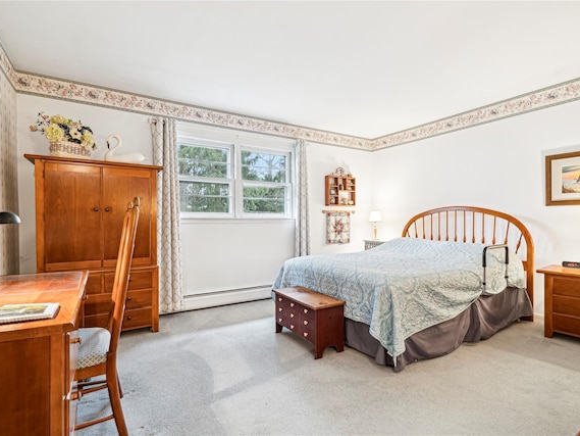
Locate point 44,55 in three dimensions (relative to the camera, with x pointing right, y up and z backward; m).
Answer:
(-2.22, 1.46, -2.78)

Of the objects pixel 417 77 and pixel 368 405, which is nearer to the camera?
pixel 368 405

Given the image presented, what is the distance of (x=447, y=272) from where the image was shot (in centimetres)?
288

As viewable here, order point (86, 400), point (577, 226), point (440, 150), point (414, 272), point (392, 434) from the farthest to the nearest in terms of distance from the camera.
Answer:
point (440, 150) → point (577, 226) → point (414, 272) → point (86, 400) → point (392, 434)

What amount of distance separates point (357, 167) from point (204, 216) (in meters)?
2.88

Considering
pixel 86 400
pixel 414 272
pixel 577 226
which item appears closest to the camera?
pixel 86 400

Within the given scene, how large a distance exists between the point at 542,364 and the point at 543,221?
174 cm

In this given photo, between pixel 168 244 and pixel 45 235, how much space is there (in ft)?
4.02

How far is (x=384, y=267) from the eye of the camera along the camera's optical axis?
305cm

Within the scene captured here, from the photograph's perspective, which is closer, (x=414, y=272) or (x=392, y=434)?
(x=392, y=434)

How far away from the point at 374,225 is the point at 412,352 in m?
3.30

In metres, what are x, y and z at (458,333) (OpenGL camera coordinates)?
(1.52, -1.04, -2.83)

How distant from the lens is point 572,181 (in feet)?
10.9

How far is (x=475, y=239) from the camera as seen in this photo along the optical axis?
162 inches

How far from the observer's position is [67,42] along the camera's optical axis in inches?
102

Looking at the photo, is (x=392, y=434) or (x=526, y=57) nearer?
(x=392, y=434)

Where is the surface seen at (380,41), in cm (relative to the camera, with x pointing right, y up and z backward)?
(75, 146, -257)

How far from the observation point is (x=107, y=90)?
3496 millimetres

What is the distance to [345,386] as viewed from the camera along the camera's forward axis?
2.19 m

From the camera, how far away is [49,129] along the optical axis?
2761mm

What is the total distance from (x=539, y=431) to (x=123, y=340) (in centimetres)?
328

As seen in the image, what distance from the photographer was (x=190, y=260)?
404 centimetres

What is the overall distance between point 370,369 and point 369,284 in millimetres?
649
